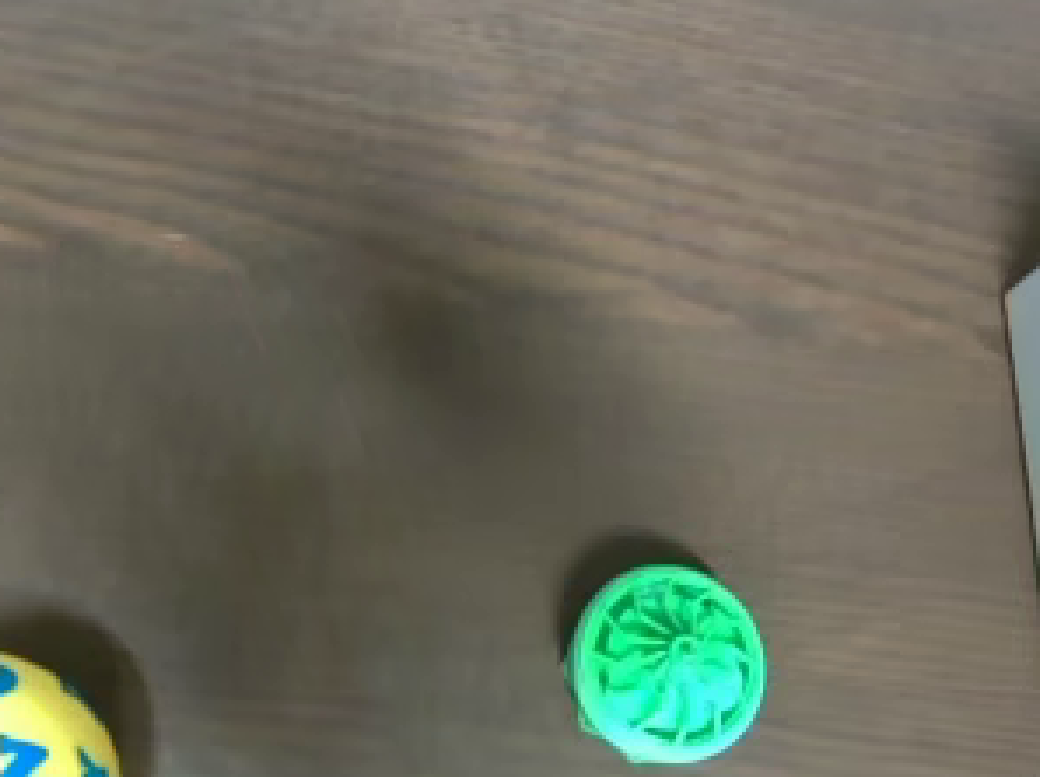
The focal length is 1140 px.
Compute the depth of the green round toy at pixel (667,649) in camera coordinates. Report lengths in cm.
The camera is 29.8 centimetres from the green round toy at pixel (667,649).
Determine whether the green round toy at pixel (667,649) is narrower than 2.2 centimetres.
no
